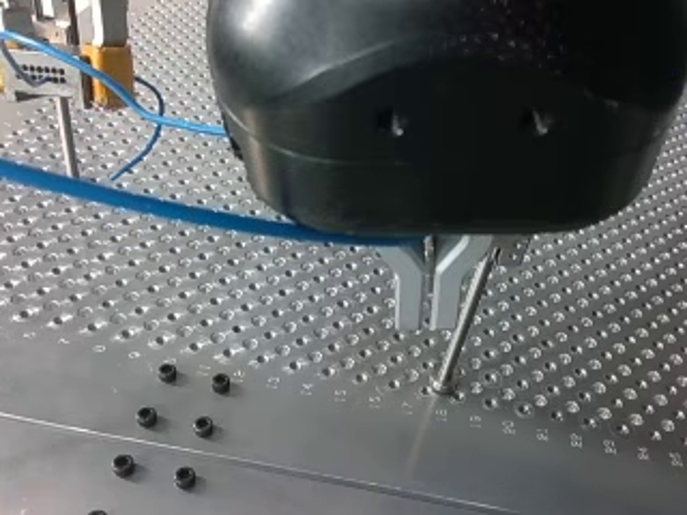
How far away does pixel (385, 299) sit from the point where this was shot, in mm? roughly 445 millimeters
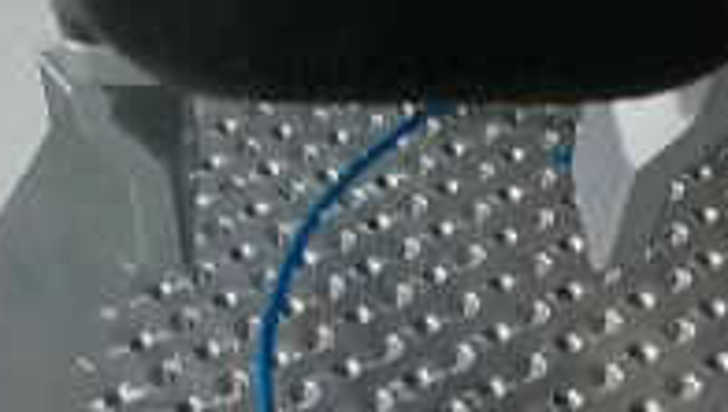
How far away does pixel (551, 309) sit from the point where this was shot, in mm? roughly 331 millimeters
